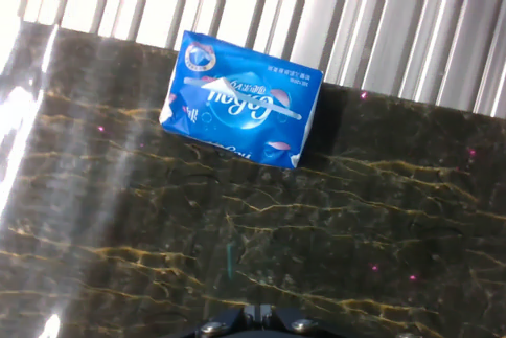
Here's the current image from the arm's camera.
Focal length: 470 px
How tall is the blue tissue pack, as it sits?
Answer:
5.8 centimeters.
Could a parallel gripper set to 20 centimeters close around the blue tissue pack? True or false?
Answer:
True.
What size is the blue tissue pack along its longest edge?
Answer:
13.8 centimeters.
